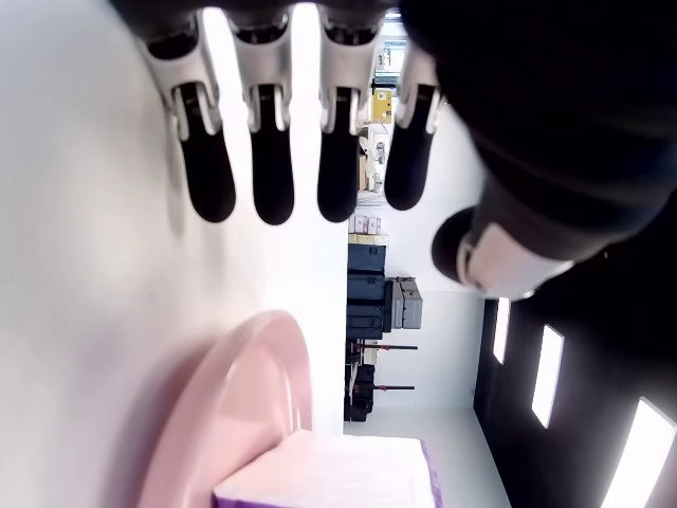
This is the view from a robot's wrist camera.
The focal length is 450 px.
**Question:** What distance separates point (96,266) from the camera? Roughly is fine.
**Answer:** Depth: 8 centimeters.

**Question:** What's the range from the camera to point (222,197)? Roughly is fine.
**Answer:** It's about 11 centimeters away.

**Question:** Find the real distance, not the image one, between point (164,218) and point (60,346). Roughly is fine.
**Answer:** approx 5 centimeters

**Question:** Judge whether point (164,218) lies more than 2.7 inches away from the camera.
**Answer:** yes

